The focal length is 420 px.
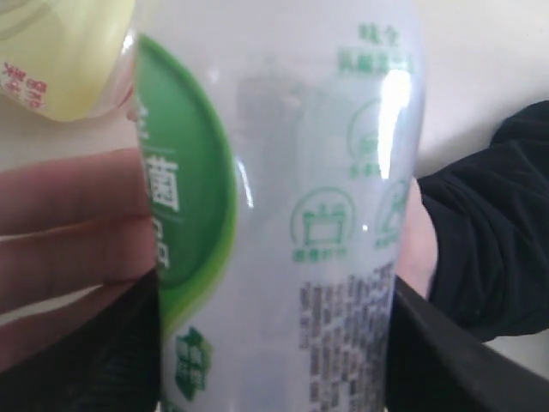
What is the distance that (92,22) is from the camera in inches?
5.47

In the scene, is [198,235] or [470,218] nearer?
[198,235]

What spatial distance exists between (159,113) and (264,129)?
19mm

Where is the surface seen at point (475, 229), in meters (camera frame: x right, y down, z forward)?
(0.118, 0.025, 0.247)

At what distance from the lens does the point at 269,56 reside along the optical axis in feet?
0.217

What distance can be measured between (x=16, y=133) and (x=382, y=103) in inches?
6.59

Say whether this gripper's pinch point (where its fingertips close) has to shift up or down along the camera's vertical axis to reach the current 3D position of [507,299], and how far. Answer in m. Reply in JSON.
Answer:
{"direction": "down", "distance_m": 0.033}

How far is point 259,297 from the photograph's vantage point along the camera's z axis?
0.075m

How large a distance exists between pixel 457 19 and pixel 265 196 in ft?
1.187

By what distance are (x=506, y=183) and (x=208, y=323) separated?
0.841ft

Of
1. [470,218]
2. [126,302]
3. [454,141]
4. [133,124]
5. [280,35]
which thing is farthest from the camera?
[454,141]

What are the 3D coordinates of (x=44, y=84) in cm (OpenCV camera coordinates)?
(-7.6, -3.4, 14.1)

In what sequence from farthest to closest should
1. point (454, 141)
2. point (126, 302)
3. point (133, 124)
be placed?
1. point (454, 141)
2. point (133, 124)
3. point (126, 302)

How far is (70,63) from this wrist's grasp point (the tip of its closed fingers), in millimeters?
101

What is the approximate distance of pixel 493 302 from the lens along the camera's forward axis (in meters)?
0.246

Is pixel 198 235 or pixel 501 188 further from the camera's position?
pixel 501 188

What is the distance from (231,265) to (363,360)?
0.033 meters

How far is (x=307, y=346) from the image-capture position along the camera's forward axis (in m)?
0.078

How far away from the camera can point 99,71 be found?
14.6cm

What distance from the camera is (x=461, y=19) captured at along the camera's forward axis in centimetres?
36.6

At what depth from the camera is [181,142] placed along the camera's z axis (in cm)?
7.2

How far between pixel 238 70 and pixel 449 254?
202 mm

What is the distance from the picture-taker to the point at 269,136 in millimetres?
68

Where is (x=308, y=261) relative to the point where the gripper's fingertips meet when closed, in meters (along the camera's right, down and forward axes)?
(0.005, -0.019, -0.046)

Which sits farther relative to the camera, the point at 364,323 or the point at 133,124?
the point at 133,124

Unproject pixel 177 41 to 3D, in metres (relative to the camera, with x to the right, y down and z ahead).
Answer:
(-0.015, -0.023, 0.069)

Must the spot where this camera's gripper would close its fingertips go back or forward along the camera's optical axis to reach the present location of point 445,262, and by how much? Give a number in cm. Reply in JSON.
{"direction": "forward", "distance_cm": 11.0}
